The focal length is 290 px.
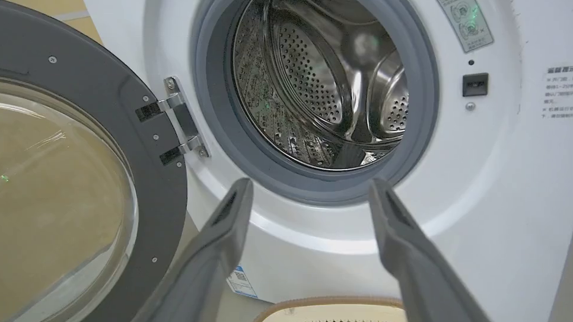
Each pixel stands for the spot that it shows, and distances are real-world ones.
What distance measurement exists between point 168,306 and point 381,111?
2.339 feet

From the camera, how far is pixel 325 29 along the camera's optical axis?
2.258ft

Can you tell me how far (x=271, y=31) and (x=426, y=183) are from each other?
536 mm

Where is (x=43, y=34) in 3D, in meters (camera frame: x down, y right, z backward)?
(-0.142, -0.274, -0.336)

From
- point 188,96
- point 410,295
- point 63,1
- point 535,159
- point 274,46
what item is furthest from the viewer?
point 63,1

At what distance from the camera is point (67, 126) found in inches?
14.25

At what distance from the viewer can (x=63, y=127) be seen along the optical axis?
1.176ft

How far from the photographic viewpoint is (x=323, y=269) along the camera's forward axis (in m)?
0.507

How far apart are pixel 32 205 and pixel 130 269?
0.521 ft

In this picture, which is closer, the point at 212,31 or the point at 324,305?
the point at 212,31

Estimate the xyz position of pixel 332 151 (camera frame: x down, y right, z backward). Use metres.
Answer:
(-0.025, 0.122, -0.769)

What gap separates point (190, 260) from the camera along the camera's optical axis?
0.077 m

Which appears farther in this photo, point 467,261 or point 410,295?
point 467,261

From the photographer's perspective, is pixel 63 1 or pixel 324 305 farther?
pixel 63 1

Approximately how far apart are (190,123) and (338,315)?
416 millimetres

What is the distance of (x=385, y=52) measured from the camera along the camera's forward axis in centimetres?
65.1

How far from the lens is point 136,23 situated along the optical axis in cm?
42.2

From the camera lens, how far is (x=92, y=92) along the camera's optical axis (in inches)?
15.01

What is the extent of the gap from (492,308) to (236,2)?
1.756 feet

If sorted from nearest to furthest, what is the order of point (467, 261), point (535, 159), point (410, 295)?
point (410, 295) → point (535, 159) → point (467, 261)

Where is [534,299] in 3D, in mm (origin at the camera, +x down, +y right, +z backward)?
(180, 323, -341)

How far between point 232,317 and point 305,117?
0.535 m

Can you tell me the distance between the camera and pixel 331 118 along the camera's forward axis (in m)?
0.787
